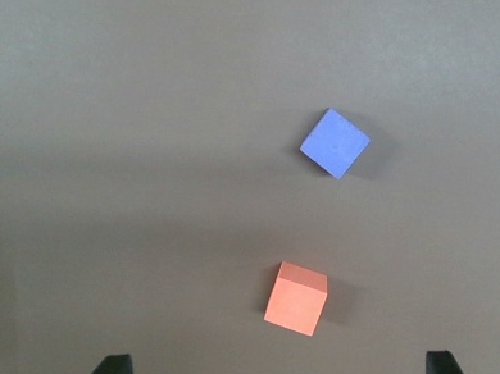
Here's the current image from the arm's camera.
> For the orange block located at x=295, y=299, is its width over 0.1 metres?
no
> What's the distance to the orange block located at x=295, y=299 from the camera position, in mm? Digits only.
601
